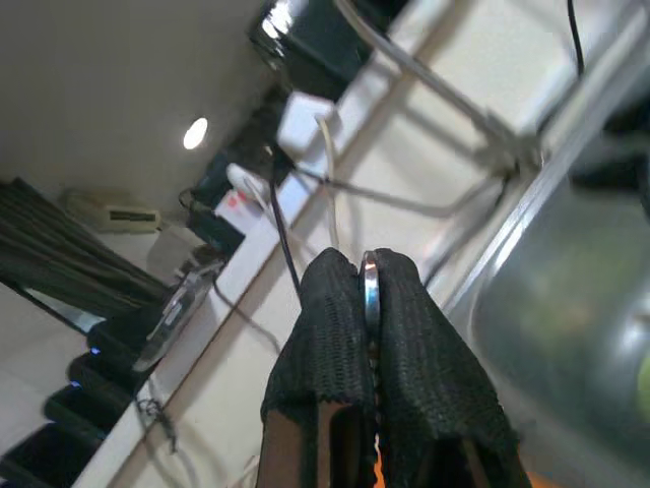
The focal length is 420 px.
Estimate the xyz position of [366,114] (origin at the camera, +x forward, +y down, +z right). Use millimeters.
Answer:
(514, -171, 50)

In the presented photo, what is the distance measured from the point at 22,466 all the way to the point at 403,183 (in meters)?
0.64

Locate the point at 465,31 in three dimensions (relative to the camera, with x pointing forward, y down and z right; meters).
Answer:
(0.529, -0.288, 0.183)

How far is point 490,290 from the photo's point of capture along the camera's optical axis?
48.7 centimetres

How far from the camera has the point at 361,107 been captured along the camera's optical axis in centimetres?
51.2

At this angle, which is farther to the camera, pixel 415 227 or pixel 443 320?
pixel 415 227

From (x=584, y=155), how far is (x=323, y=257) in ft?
1.71

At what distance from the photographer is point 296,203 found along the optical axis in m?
0.52

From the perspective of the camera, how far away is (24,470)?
553 millimetres

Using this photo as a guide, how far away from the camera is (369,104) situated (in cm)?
51.3

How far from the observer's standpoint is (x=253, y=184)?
0.52 metres

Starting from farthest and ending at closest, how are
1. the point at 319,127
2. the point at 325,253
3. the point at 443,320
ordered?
the point at 319,127 → the point at 325,253 → the point at 443,320

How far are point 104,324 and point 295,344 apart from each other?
0.60 metres

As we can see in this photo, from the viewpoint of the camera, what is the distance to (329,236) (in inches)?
21.52

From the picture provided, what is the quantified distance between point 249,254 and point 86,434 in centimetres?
35.0

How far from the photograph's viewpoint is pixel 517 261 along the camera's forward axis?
493 mm

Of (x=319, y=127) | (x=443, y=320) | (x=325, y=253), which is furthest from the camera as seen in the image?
(x=319, y=127)

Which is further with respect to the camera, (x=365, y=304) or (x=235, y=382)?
(x=235, y=382)

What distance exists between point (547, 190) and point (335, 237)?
26.8 cm

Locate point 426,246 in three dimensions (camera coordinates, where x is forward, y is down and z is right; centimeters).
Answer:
(54.8, -0.5, 13.3)

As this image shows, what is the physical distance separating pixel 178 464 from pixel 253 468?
0.355 feet

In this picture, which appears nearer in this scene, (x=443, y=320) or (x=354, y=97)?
(x=443, y=320)

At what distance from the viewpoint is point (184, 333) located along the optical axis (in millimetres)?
516
